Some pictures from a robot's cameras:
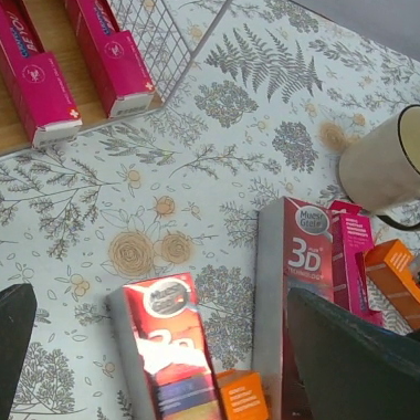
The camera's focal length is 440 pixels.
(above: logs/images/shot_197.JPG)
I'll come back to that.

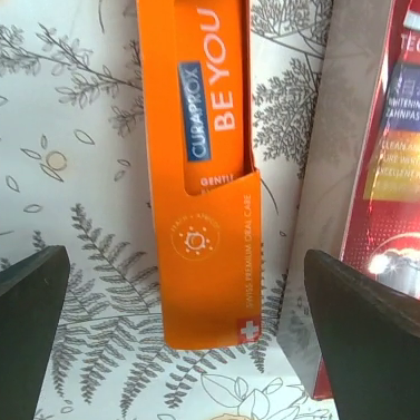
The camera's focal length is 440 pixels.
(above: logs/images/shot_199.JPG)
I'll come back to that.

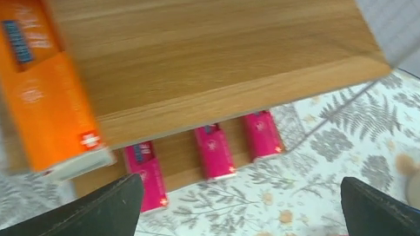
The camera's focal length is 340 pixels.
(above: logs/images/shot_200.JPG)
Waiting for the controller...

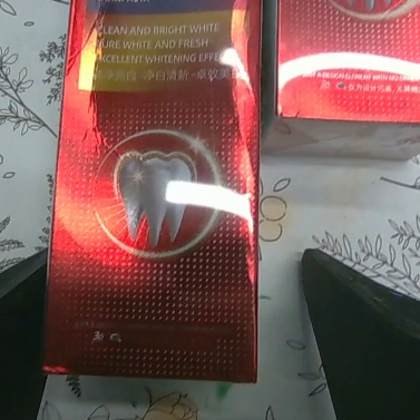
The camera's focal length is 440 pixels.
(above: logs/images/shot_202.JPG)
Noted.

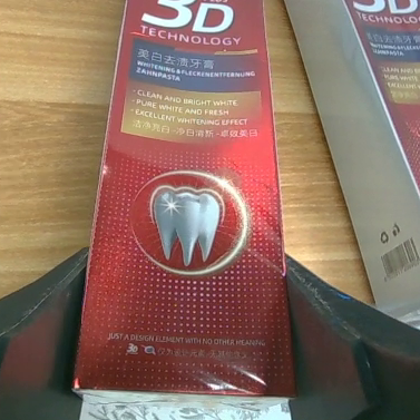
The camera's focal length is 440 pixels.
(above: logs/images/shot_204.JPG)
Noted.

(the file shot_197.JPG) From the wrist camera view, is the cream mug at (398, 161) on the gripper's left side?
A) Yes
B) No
B
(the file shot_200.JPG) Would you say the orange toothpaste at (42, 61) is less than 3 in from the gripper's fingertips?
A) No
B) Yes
A
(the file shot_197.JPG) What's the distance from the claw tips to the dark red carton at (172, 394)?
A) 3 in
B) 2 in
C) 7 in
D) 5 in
C
